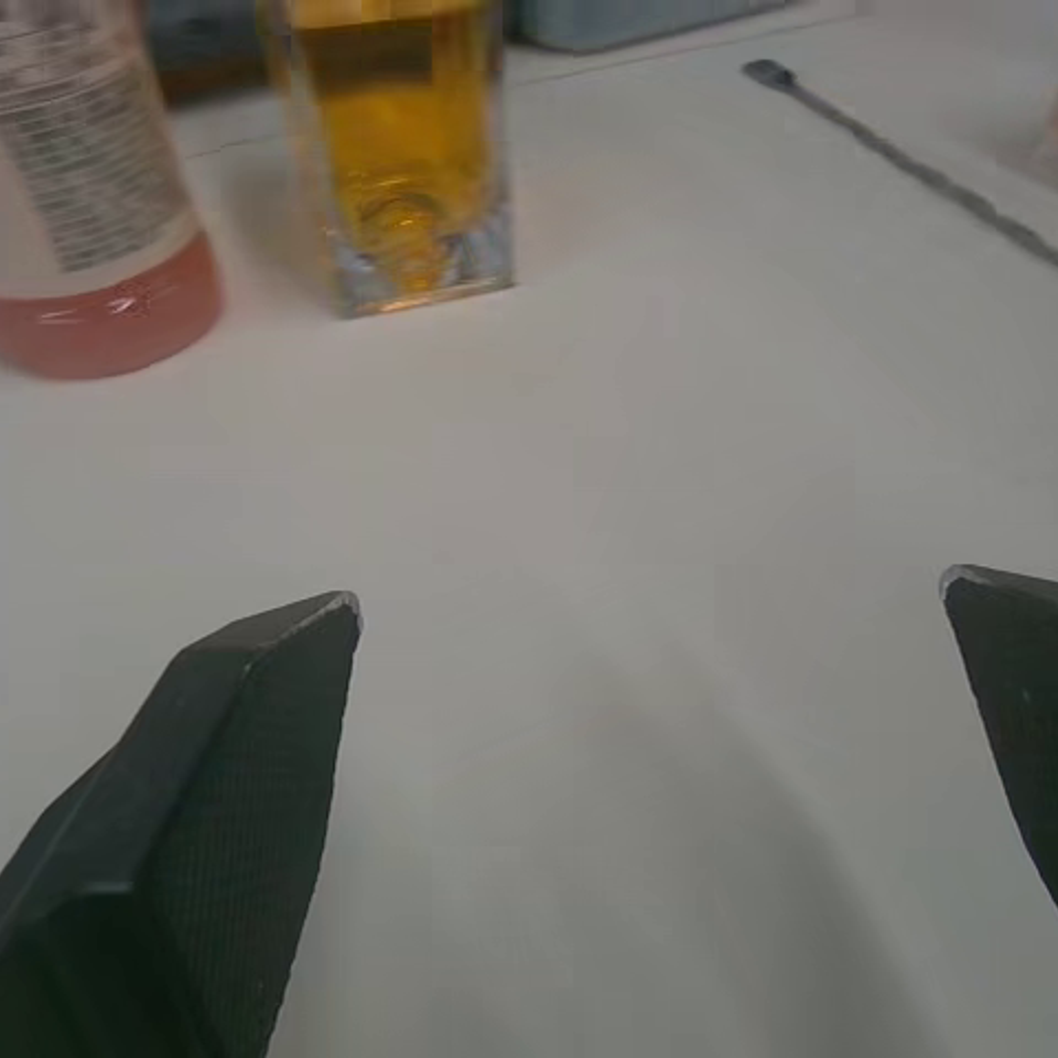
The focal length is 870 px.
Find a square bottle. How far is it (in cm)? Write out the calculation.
Location: (400, 157)
Edge pixels: (299, 159), (499, 147)
Apparent size = sqrt((499 - 299)^2 + (159 - 147)^2) = 200 px
True size: about 5.1 cm
Distance = focal length * true size / apparent size = 870 * 5.1 / 200 = 22.2 cm
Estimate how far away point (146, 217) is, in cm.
20.3
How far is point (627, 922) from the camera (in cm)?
12.8
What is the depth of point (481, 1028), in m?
0.117
